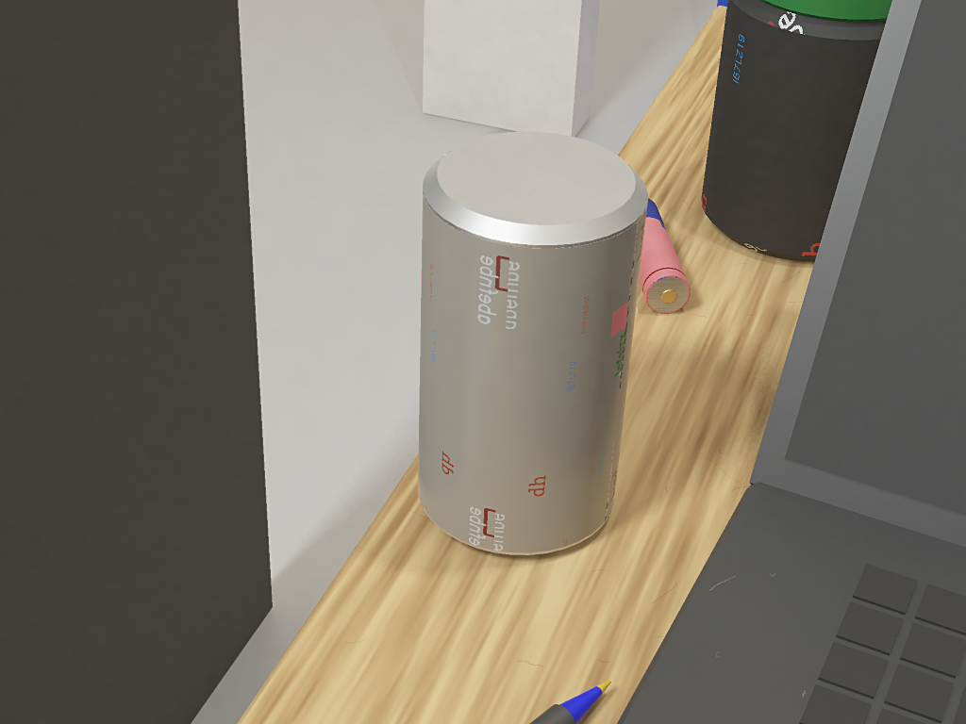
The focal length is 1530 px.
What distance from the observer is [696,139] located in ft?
2.436

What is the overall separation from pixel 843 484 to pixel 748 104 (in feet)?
0.620

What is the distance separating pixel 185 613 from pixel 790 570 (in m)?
0.769

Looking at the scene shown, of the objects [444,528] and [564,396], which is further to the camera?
[444,528]

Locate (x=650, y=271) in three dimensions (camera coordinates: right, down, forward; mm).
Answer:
(67, -36, 609)

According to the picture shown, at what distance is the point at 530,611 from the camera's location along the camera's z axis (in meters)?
0.471

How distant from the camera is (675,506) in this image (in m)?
0.515

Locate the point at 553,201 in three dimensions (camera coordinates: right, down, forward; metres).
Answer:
(0.020, -0.046, 0.433)

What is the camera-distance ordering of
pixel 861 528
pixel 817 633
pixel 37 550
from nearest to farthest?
pixel 817 633
pixel 861 528
pixel 37 550

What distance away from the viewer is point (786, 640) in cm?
44.8

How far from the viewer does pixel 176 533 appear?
111.4 centimetres

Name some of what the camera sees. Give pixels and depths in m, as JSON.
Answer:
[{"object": "can", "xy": [525, 337], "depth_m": 0.438}]

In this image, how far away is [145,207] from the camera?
0.962m

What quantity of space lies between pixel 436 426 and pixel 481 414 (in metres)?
0.022

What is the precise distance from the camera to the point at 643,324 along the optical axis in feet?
1.988

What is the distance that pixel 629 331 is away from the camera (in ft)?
1.512

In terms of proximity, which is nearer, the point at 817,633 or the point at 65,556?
the point at 817,633

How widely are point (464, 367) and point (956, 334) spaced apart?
0.161 meters
